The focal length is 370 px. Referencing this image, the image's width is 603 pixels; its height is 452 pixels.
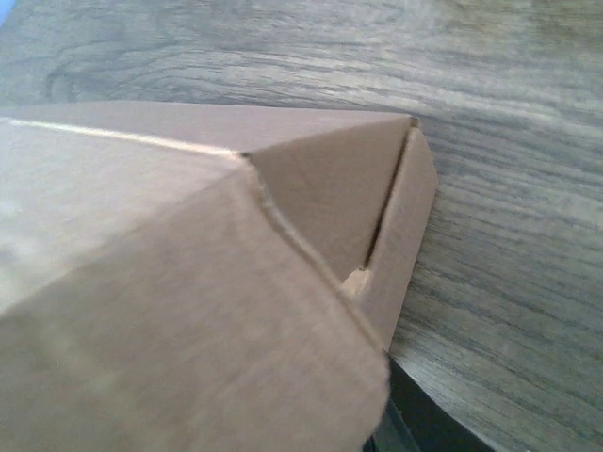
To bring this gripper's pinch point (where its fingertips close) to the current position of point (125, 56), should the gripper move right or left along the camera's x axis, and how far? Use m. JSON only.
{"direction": "left", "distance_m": 0.159}

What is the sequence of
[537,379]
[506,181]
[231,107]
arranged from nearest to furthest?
[537,379]
[506,181]
[231,107]

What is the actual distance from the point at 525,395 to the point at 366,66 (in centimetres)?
17.5

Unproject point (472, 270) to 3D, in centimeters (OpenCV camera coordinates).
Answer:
(7.2, 1.9, 15.3)

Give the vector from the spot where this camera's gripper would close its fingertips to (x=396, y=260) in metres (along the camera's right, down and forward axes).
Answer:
(0.033, -0.022, 0.037)

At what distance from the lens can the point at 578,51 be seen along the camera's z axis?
159mm

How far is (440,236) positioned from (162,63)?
0.262 metres

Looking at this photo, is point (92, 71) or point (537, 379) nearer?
point (537, 379)

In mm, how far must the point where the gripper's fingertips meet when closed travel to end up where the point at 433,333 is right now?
79

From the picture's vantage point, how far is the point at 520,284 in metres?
0.143

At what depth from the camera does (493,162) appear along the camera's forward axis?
0.161 meters

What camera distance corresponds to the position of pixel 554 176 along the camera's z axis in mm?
149

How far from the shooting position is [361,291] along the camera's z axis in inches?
4.15

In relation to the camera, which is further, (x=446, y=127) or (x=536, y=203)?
(x=446, y=127)

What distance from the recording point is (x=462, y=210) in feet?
0.530

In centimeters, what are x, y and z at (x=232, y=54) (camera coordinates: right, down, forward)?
(-4.9, -12.4, 26.3)

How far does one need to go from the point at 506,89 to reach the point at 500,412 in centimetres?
13.8

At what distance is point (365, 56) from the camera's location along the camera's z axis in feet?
0.689

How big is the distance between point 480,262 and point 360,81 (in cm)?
11.8

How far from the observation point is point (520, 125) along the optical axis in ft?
0.528

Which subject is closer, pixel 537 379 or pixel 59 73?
pixel 537 379

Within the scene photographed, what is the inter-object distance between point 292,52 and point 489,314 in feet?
0.628

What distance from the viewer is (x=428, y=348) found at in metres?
0.151

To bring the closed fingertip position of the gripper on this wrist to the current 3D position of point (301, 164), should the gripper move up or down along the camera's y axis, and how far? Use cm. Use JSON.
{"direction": "up", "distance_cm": 4.7}

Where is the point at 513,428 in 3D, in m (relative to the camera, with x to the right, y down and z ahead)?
(0.077, 0.073, 0.131)

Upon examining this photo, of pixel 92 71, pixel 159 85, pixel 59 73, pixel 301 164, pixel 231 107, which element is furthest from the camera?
pixel 59 73

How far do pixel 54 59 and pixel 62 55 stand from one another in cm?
1.3
